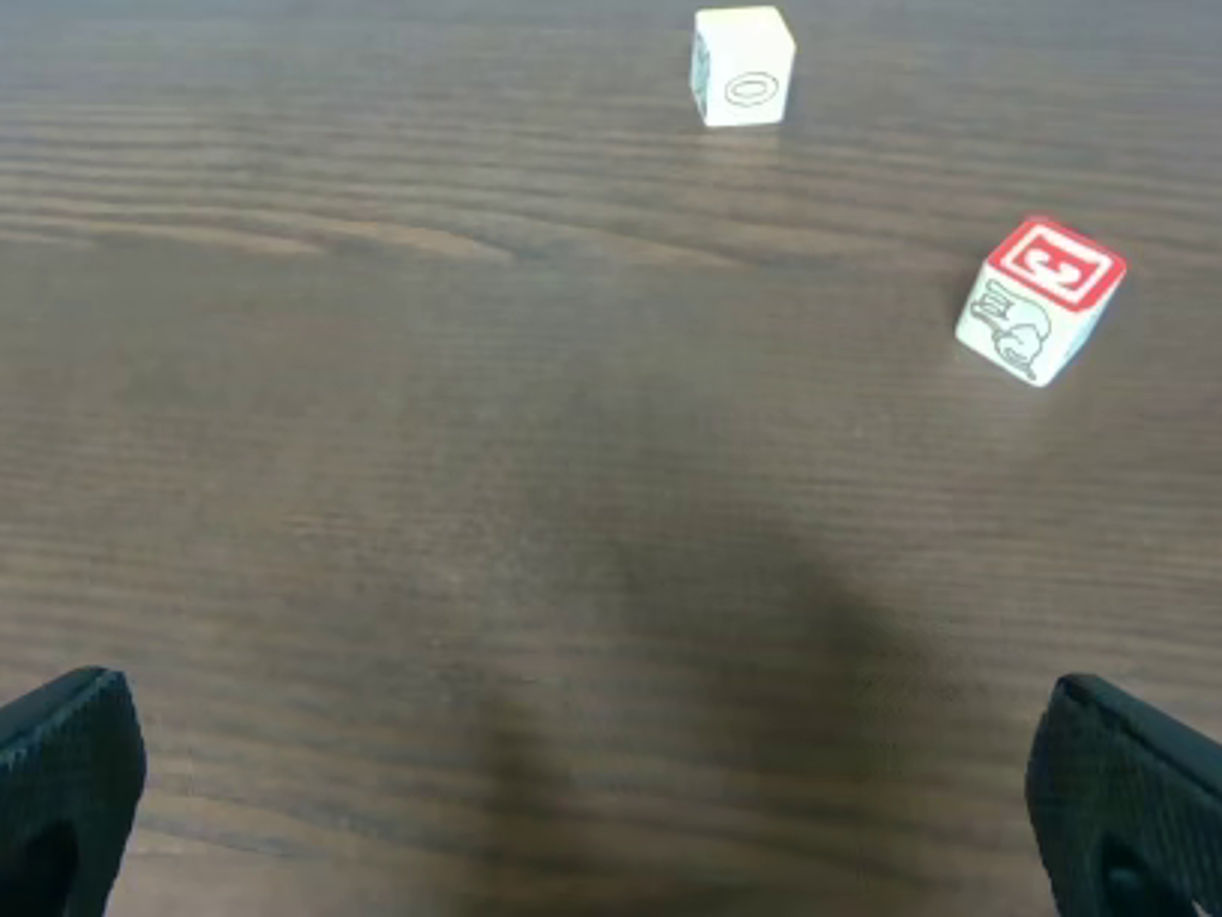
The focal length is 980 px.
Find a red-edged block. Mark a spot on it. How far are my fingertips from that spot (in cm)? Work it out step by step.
Where the fingertips would meet: at (566, 723), depth ≈ 9.5 cm
Red-edged block: at (1043, 256), depth ≈ 27.0 cm
Ahead = object depth - fingertip depth = 27.0 - 9.5 = 17.5 cm
Right of the fingertips ≈ 13.1 cm
Down from the fingertips ≈ -6.8 cm
Straight-line distance = sqrt(ahead^2 + right^2 + down^2) = sqrt(17.5^2 + 13.1^2 + (-6.8)^2) = 22.9 cm
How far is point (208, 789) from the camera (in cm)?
20.8
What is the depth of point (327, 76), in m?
0.383
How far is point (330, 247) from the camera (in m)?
0.319
